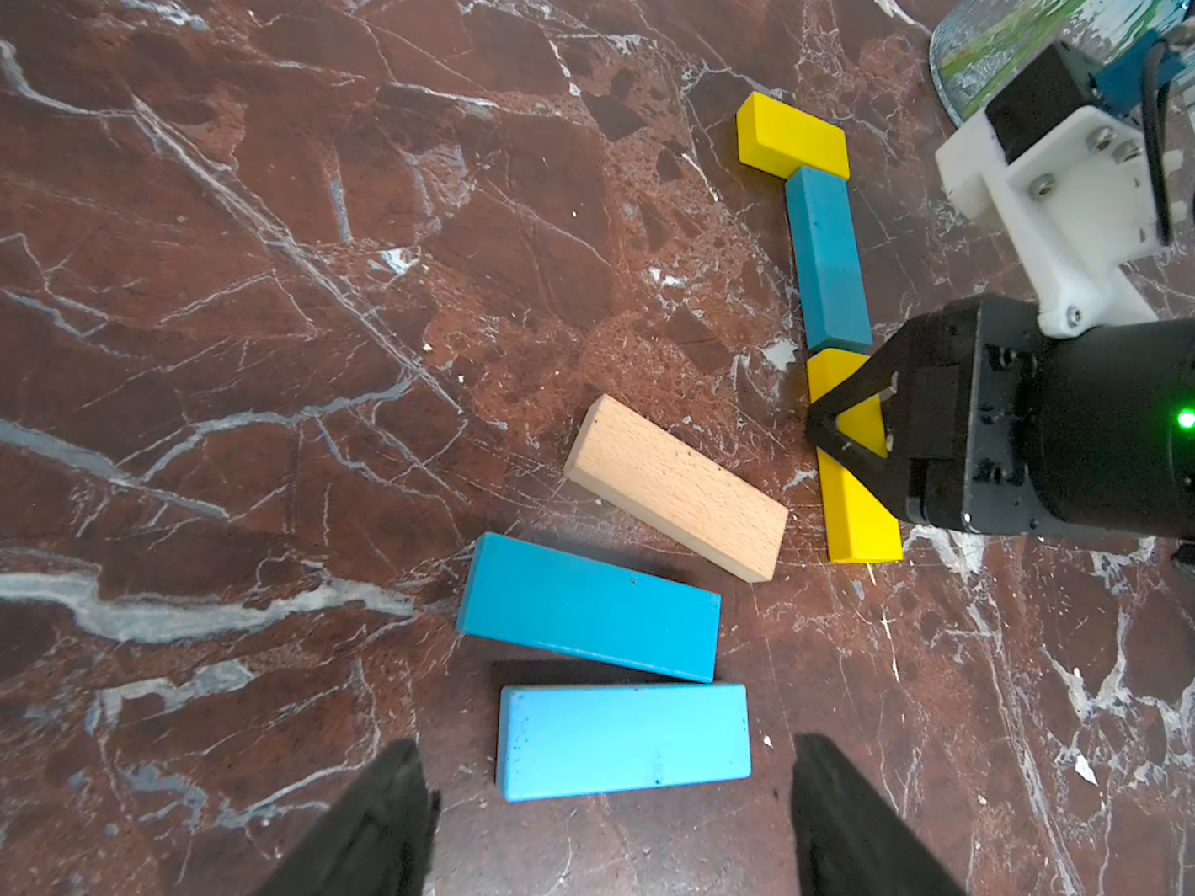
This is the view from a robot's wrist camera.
Input: How far away from the viewer does the darker blue block at pixel x=589, y=606 sit?
Output: Around 18.8 cm.
Input: How far away from the viewer does the pale blue block at pixel x=678, y=757 sit?
Output: Around 18.8 cm.
Input: How far away from the viewer does the short yellow block at pixel x=791, y=134 sit?
Output: Around 28.9 cm.
Input: How far away from the viewer does the tan block at pixel x=674, y=486 sit?
Output: Around 21.3 cm.
Input: Longest visible extent of the tan block at pixel x=674, y=486?
Output: It comes to about 9.2 cm.
Input: Edge to edge, how wide is the tan block at pixel x=674, y=486?
Output: Approximately 3.3 cm.
